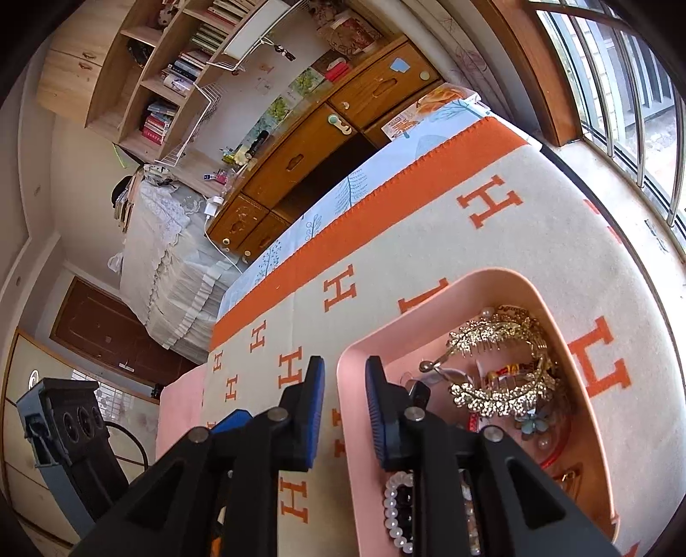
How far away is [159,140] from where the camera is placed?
3.230 ft

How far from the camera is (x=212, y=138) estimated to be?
1169mm

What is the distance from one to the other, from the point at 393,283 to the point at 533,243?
0.407 ft

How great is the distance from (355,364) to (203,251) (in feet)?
4.265

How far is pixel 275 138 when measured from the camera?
88.5cm

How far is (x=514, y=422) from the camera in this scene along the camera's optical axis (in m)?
0.109

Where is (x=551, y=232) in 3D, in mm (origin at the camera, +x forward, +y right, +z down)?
(135, 143, -43)

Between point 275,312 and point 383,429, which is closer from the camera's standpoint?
point 383,429

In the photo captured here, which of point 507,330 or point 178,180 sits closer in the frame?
point 507,330

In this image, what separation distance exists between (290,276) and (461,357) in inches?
11.16

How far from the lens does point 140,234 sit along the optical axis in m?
1.218

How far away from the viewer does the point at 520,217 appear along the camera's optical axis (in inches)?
6.19

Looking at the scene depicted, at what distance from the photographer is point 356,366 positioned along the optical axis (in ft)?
0.576

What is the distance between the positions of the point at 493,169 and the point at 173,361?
11.833 ft

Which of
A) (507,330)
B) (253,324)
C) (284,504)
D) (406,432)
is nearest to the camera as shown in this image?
(406,432)

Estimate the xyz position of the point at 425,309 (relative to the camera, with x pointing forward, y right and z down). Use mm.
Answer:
(145, 47, 8)

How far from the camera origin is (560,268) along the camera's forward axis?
124 millimetres
